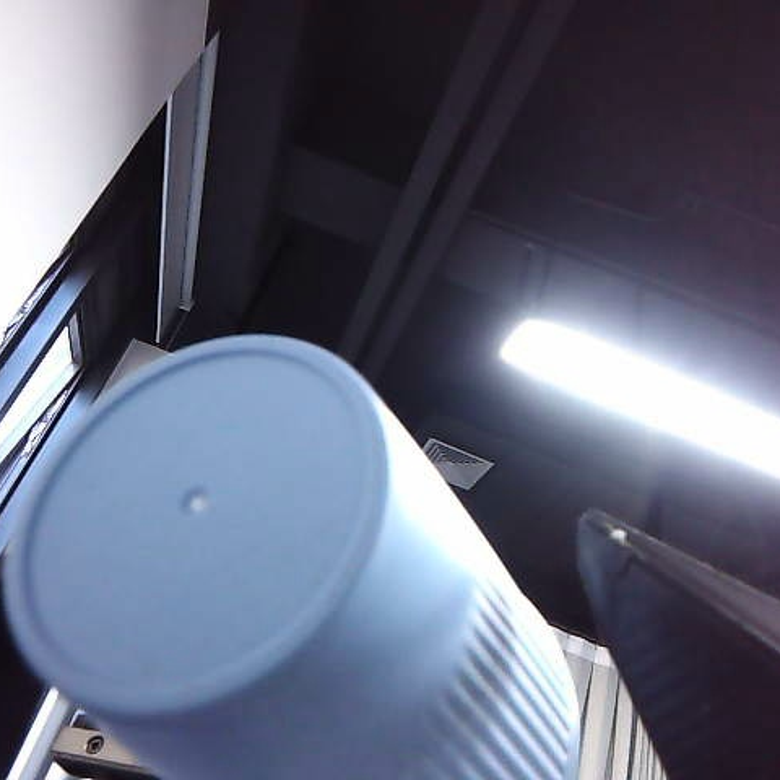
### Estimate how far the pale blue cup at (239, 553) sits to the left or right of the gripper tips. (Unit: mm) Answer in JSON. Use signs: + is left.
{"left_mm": 10}

